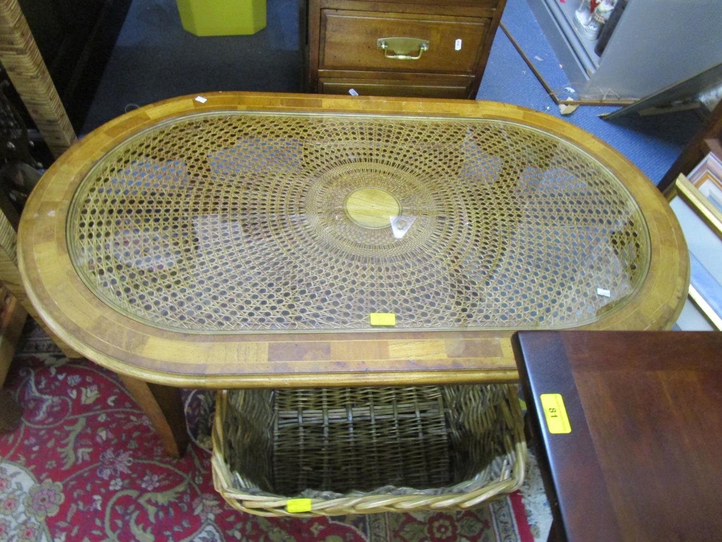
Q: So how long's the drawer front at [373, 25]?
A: close to 0.3 m
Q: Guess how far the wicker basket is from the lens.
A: Roughly 1.3 m.
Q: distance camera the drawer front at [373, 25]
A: The drawer front at [373, 25] sits about 1.4 m away.
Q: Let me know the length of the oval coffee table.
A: Roughly 1.1 m.
